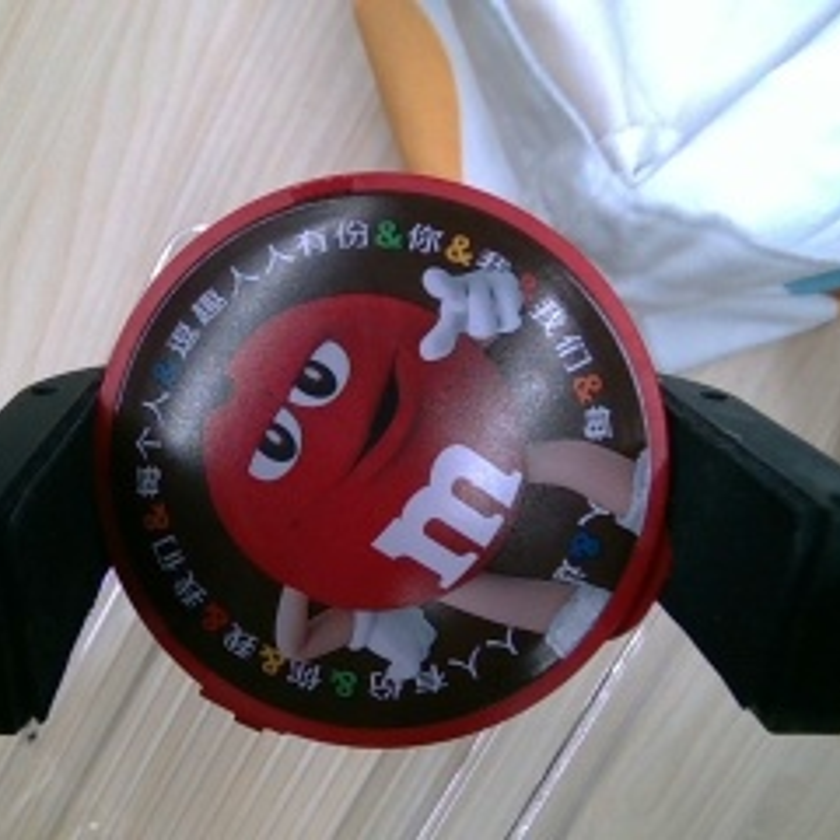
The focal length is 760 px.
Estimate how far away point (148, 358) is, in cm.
8.0
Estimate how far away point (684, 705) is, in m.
0.25
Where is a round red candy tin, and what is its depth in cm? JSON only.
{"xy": [379, 428], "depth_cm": 7.6}
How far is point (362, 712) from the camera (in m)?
0.08
